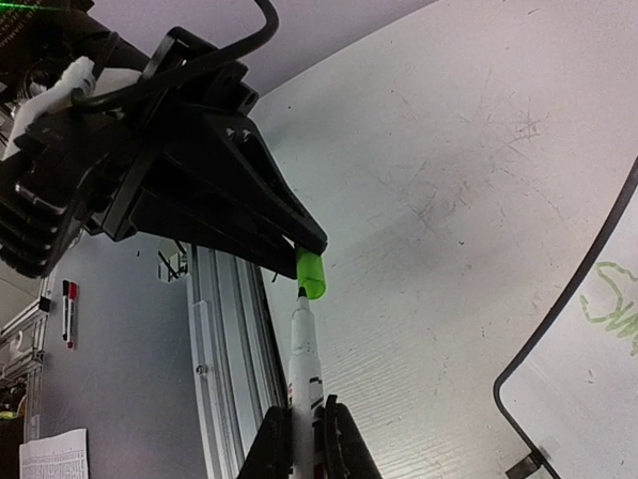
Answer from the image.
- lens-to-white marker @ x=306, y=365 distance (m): 0.101
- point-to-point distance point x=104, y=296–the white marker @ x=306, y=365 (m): 0.563
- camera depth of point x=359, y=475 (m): 0.062
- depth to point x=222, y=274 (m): 0.426
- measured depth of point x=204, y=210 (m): 0.147
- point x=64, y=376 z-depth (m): 0.496
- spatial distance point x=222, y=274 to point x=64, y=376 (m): 0.381
